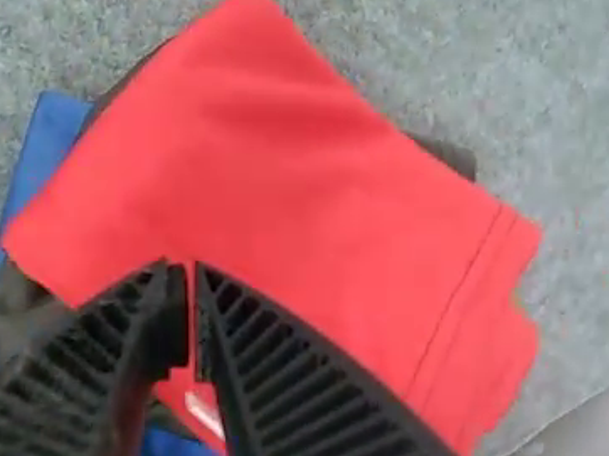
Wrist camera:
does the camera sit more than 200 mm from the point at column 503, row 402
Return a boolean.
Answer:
true
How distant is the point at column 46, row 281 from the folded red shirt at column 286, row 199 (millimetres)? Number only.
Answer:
87
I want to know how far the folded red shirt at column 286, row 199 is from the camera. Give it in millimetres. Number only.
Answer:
269
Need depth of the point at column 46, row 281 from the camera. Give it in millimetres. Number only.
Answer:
229
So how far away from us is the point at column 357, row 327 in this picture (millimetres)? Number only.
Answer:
275
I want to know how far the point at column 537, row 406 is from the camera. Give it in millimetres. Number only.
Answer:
392
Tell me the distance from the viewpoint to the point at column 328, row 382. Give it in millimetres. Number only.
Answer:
105
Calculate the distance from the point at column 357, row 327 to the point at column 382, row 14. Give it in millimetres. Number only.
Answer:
164
